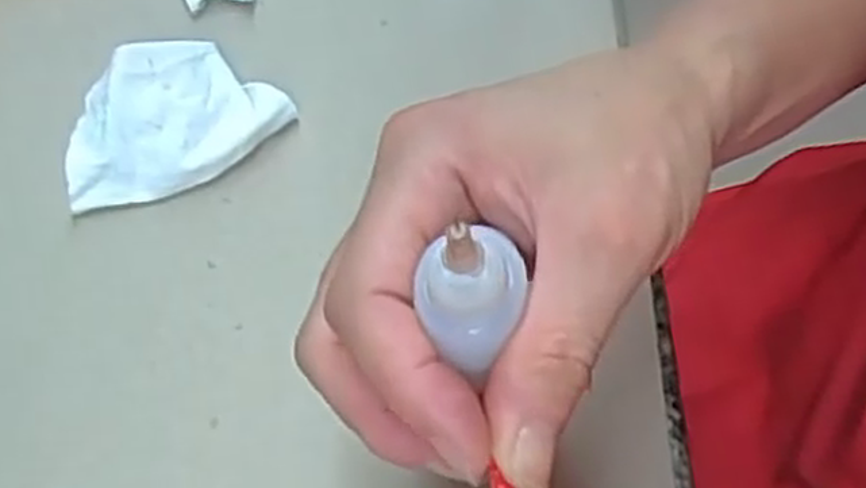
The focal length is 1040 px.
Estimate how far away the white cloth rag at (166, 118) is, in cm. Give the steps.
Opposite edges: (77, 119), (297, 119)
True size ≈ 7.4 cm
Apparent size = 297 − 77 = 220 px
Distance from the camera = focal length × true size / apparent size = 1040 × 7.4 / 220 = 35.0 cm
